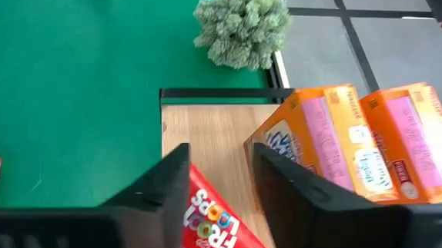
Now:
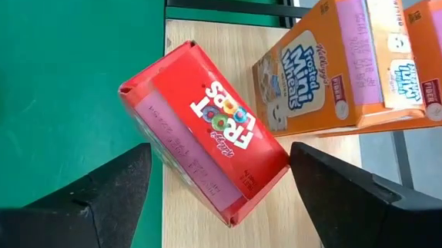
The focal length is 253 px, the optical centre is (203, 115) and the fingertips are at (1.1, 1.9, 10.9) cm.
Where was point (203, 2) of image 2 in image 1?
[194, 92]
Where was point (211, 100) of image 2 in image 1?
[196, 208]
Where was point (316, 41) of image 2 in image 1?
[291, 130]
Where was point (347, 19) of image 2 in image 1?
[312, 116]
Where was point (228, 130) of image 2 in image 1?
[212, 236]
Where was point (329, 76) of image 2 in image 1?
[305, 163]
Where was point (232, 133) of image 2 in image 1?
[216, 240]
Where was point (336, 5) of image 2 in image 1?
[302, 104]
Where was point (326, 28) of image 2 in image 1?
[297, 121]
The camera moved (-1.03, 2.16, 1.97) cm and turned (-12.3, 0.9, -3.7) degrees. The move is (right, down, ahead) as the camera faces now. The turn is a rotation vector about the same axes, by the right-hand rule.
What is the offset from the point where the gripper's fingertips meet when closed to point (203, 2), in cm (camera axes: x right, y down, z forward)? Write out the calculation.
Match in image 1: (194, 92)
Lens distortion: small
Corrected for the turn = (194, 92) rotated by (12.3, -0.9, 3.7) degrees = (193, 35)
Disparity in y = 35 - 2 = 33 px
Pixels from centre = 35 - 115 = -80 px
Depth = (focal length × move down - pixels from centre × move ahead) / disparity = (253 × 2.16 - (-80) × 1.97) / 33 = (546.48 - (-157.6)) / 33 = 704.08 / 33 = 21.3 cm
Right of the camera = (x - centre x) × depth / focal length = (203 - 203) × 21.3 / 253 = 0.0 cm
Down from the camera = (y - centre y) × depth / focal length = (2 - 115) × 21.3 / 253 = -9.5 cm
Offset = (right, down, depth) - fingertips = (0.0, -9.5, 21.3) - (1.1, 1.9, 10.9) = (-1.1, -11.4, 10.4) cm
Between the fingers? no
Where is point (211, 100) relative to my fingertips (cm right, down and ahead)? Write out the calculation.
Match in image 1: (196, 208)
Lens distortion: small
Corrected for the turn = (196, 208) rotated by (12.3, -0.9, 3.7) degrees = (188, 149)
Disparity in y = 149 - 100 = 49 px
Pixels from centre = 149 - 115 = 34 px
Depth = (focal length × move down - pixels from centre × move ahead) / disparity = (253 × 2.16 - 34 × 1.97) / 49 = (546.48 - 66.98) / 49 = 479.5 / 49 = 9.8 cm
Right of the camera = (x - centre x) × depth / focal length = (211 - 203) × 9.8 / 253 = 0.3 cm
Down from the camera = (y - centre y) × depth / focal length = (100 - 115) × 9.8 / 253 = -0.6 cm
Offset = (right, down, depth) - fingertips = (0.3, -0.6, 9.8) - (1.1, 1.9, 10.9) = (-0.8, -2.5, -1.1) cm
Between the fingers? no
